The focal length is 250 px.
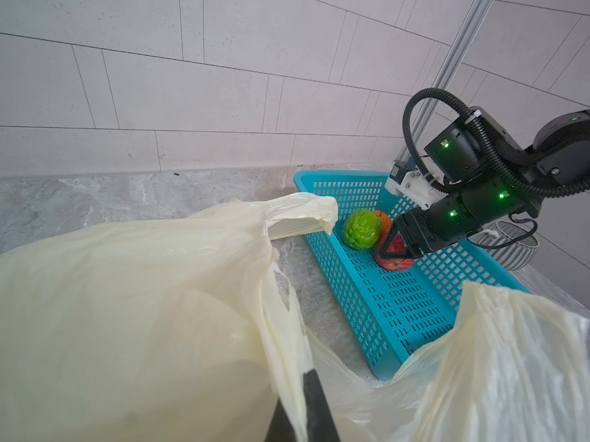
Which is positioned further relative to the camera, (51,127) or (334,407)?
(51,127)

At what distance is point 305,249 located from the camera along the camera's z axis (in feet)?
1.577

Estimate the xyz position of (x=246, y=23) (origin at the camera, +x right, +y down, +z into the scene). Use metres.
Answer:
(-0.092, -0.353, 0.492)

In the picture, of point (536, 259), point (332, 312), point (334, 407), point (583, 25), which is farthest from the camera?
point (536, 259)

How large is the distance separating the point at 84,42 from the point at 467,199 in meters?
0.615

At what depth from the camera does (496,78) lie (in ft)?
2.268

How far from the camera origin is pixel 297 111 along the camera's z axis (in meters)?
0.640

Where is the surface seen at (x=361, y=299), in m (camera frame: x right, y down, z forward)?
(0.087, 0.096, 0.314)

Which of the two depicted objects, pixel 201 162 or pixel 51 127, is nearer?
pixel 51 127

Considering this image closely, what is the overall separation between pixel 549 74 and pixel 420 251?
0.604m

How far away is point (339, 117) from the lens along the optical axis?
707 millimetres

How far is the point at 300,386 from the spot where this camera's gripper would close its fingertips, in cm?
1.6

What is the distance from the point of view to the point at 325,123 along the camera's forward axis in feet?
2.290

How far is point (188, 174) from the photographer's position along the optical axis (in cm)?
56.1

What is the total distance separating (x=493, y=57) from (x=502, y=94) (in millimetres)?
98

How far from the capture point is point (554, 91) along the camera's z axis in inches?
23.39

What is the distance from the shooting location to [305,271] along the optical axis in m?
0.440

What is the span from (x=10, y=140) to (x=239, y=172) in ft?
1.293

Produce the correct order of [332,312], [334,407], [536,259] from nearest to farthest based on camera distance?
[334,407], [332,312], [536,259]

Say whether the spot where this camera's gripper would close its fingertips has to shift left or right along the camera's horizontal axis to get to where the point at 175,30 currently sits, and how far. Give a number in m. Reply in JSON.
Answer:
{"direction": "left", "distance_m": 0.211}

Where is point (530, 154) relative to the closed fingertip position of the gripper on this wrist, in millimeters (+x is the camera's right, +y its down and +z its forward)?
(243, -119, 162)

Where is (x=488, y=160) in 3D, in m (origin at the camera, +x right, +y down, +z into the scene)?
(0.214, -0.062, 0.272)

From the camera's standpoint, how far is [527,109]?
2.101 feet

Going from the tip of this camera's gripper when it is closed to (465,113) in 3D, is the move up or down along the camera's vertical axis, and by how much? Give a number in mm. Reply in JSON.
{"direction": "up", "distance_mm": 165}

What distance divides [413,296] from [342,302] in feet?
0.555

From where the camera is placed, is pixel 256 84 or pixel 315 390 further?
pixel 256 84
